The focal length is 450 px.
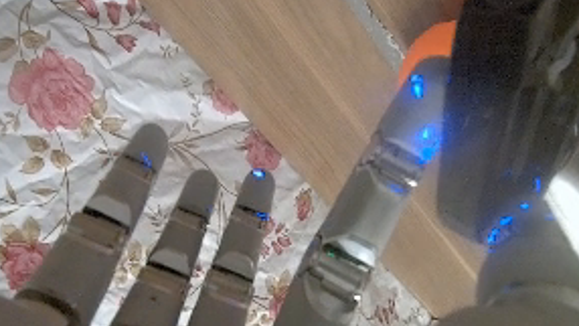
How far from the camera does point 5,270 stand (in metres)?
0.44

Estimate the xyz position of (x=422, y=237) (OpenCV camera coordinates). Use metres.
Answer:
(0.175, 0.096, 0.620)

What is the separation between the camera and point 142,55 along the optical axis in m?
0.55

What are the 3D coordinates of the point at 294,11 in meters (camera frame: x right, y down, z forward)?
(0.002, -0.119, 0.433)

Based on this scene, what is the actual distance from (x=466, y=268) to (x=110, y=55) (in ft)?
1.68

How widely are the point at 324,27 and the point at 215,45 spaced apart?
0.15 metres

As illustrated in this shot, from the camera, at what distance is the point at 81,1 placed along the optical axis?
1.686ft

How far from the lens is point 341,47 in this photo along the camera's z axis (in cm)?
43.4

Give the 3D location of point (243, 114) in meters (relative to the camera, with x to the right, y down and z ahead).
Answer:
(-0.063, -0.056, 0.619)

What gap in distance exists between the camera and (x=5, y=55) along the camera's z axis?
0.46 metres

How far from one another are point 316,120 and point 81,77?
0.870ft

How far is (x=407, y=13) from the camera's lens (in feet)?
1.22

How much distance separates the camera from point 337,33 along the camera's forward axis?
0.43 m

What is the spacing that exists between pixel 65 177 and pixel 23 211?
57mm

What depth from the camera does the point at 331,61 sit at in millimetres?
457

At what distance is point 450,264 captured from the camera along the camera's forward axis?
634mm

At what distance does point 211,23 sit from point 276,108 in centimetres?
11.6

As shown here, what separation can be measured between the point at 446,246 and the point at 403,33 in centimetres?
30.7
